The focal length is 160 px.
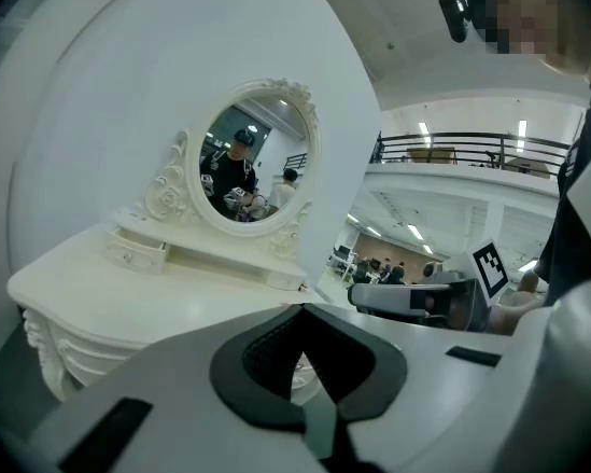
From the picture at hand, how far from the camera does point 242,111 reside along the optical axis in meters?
0.526

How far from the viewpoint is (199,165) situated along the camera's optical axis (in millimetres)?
508

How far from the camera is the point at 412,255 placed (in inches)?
186.42

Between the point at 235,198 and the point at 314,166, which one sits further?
the point at 314,166

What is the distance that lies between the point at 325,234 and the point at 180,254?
2.399 ft

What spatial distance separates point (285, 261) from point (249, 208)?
314mm

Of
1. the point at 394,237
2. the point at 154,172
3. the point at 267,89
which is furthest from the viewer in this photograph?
the point at 394,237

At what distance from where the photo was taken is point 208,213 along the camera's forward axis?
55.8 cm

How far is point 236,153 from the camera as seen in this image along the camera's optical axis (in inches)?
22.75

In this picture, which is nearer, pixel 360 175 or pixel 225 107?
pixel 225 107

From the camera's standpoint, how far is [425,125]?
2.973 metres

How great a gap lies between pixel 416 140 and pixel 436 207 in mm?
1640

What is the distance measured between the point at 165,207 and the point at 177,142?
0.227 m

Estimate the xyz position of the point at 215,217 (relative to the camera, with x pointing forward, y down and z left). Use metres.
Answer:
(0.578, -0.071, 0.302)

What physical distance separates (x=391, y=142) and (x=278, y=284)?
4.008 m

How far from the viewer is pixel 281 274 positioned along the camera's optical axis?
677 mm

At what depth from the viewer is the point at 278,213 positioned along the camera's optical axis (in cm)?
73.2

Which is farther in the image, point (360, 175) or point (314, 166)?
point (360, 175)

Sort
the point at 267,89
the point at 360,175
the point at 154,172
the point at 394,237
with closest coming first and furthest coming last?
the point at 154,172
the point at 267,89
the point at 360,175
the point at 394,237

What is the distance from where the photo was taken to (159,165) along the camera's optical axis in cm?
43.1

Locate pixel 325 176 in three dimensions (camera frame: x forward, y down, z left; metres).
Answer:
(0.797, -0.311, -0.156)

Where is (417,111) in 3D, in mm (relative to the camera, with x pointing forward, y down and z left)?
(2823, -3089, -3052)

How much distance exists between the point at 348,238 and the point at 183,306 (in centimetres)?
540.0
